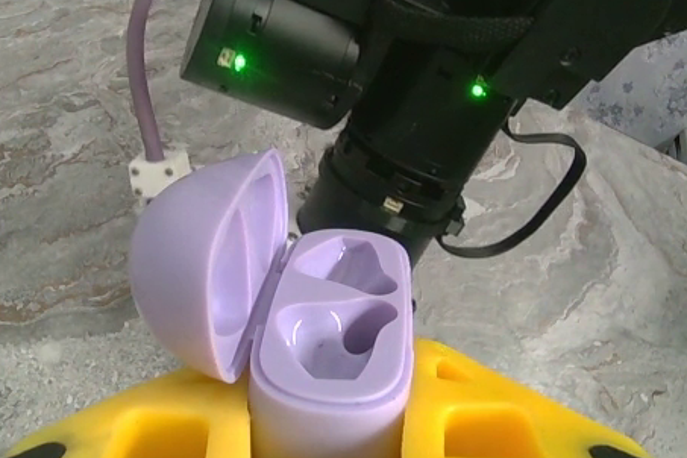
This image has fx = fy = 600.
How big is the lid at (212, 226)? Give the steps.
True span ≈ 2.9 cm
Opposite edges: (172, 352), (235, 157)
Apparent span = √((235 - 172)² + (352 - 157)²) = 205 px
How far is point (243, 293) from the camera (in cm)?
8.0
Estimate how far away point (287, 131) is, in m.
0.47
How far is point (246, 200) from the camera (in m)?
0.09
